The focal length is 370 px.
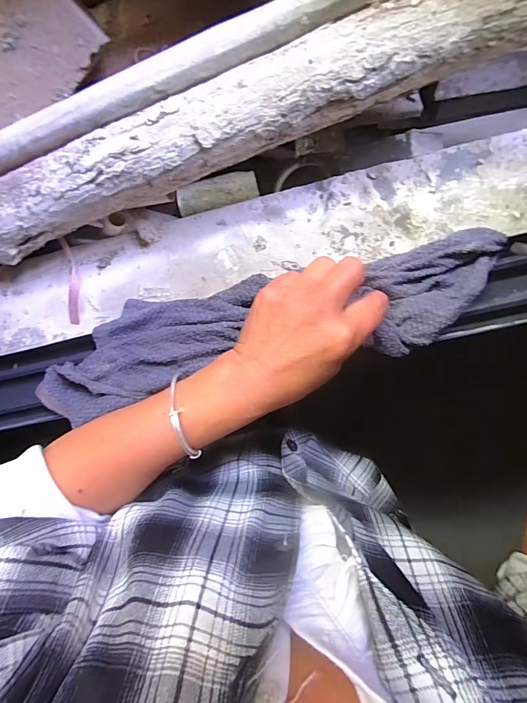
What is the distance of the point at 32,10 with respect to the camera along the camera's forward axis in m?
0.303

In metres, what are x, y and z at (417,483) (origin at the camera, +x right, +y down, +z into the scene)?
(0.276, 0.237, 0.662)

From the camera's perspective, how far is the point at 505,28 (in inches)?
9.99

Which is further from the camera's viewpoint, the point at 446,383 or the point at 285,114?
the point at 446,383

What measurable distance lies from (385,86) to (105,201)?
0.243 m

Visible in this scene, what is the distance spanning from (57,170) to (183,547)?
308mm

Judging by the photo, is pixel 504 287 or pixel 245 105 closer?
pixel 245 105

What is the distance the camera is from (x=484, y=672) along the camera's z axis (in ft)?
0.653

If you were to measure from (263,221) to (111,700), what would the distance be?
1.158 feet

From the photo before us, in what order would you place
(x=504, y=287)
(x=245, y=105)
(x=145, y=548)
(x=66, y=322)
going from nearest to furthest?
(x=145, y=548) < (x=245, y=105) < (x=504, y=287) < (x=66, y=322)

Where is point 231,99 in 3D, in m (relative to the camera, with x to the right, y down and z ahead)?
(-0.024, -0.190, 0.278)

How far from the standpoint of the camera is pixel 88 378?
329 millimetres

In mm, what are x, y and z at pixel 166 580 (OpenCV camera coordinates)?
(-54, 128, 205)

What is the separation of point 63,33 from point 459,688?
505 millimetres

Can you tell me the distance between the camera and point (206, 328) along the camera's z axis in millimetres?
313

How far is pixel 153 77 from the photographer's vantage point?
11.29 inches

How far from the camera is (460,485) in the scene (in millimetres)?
631

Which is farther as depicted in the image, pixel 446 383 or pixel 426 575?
pixel 446 383

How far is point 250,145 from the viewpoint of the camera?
0.979 ft

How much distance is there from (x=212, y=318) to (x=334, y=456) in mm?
218

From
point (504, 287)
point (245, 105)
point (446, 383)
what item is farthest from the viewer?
point (446, 383)

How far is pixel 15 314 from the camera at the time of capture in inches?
15.66

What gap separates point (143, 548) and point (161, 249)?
27.5cm
